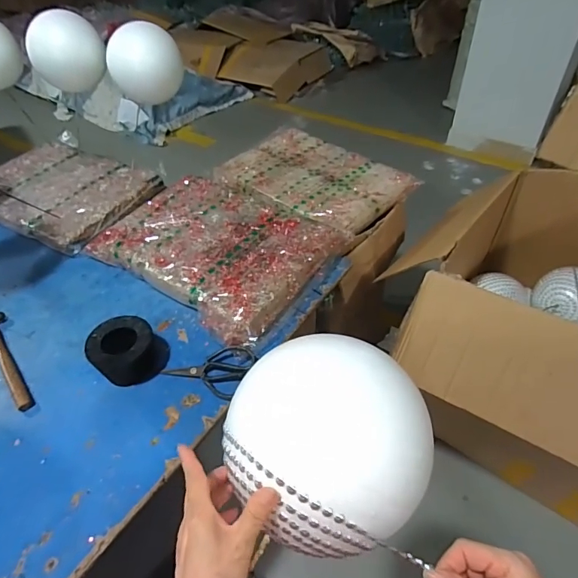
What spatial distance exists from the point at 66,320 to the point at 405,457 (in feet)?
2.742

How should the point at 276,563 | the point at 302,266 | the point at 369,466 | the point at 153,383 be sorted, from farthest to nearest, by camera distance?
the point at 276,563 → the point at 302,266 → the point at 153,383 → the point at 369,466

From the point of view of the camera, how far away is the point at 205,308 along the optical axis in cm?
86.3

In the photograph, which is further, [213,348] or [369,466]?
[213,348]

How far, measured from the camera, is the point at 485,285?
130.9cm

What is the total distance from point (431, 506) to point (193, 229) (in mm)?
1119

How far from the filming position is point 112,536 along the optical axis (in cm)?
61.2

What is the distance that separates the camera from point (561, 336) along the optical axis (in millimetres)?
805

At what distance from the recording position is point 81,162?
53.61 inches

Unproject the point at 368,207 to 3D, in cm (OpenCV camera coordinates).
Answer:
(21.7, -22.4, 115.2)

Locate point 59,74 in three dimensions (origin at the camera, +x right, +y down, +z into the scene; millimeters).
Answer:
(-665, -619, 1216)

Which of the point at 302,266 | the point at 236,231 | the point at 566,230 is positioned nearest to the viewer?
the point at 302,266

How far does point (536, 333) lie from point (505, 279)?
1.672ft

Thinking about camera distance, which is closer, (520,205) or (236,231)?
(236,231)

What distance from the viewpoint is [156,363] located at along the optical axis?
2.690 ft

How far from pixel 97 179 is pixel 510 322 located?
117.9cm

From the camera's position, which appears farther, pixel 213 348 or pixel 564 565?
pixel 564 565

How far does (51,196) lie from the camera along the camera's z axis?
1210 millimetres

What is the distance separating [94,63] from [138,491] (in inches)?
47.27

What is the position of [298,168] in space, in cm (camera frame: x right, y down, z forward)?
(2.9, -37.6, 131.6)

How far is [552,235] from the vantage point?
53.07 inches

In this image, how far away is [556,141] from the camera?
1304mm

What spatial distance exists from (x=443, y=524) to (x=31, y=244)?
145.3cm
